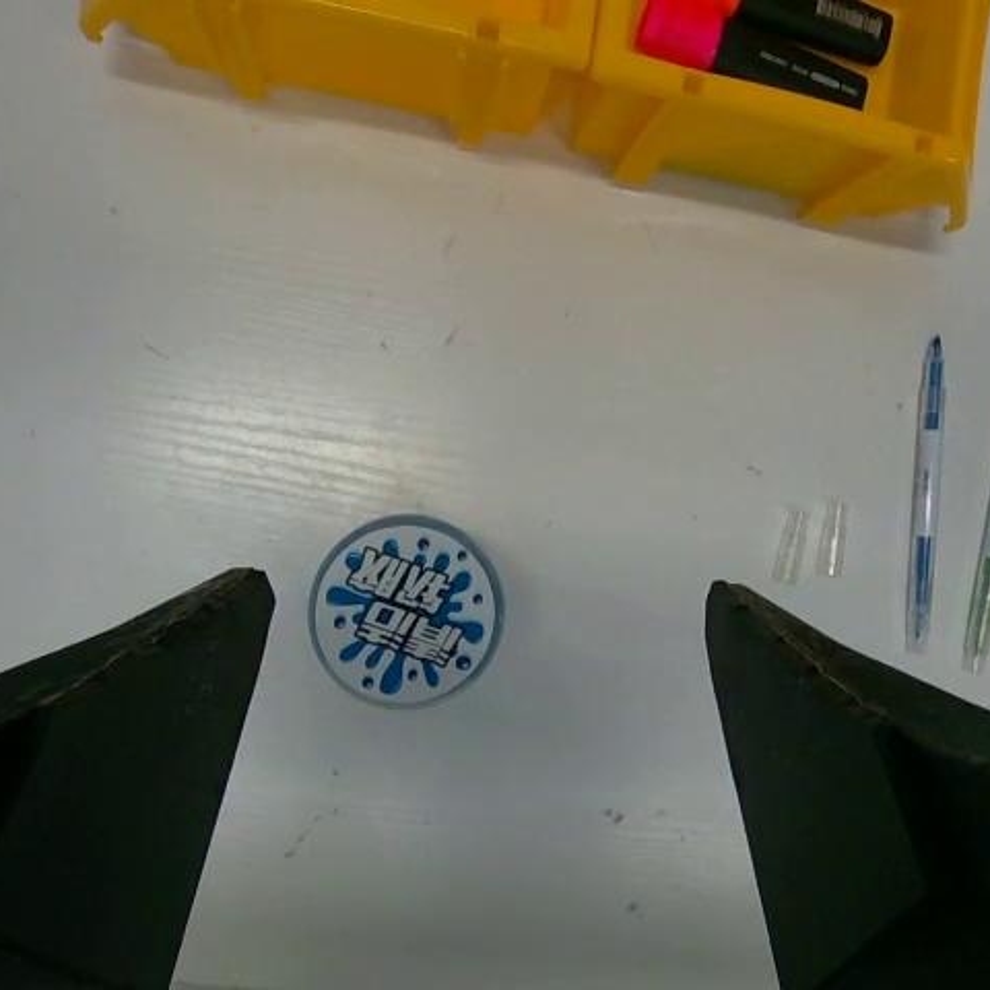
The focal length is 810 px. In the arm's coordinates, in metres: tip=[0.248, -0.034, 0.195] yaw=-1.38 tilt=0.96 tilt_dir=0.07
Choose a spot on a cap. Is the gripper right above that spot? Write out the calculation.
Cap: pixel (677, 29)
Going straight down, the gripper lands at: (435, 575)
Error right in the picture ≈ 0.101 m
Error up in the picture ≈ 0.227 m
Picture right, in the arm's axes = (cos(yaw), sin(yaw)) = (cos(-1.38), sin(-1.38)) = (0.190, -0.982)
Picture up, in the arm's axes = (-sin(yaw), cos(yaw)) = (0.982, 0.190)
Move = error right × picture right + error up × picture up = 0.101 × (0.190, -0.982) + 0.227 × (0.982, 0.190) = (0.242, -0.056) m
Target = tip + move = (0.248, -0.034) + (0.242, -0.056) = (0.490, -0.090) m
Distance to move = √(0.242² + (-0.056)²) = 0.248 m
Lined up (within 0.02 m)? 0.248 ≥ 0.02, so no
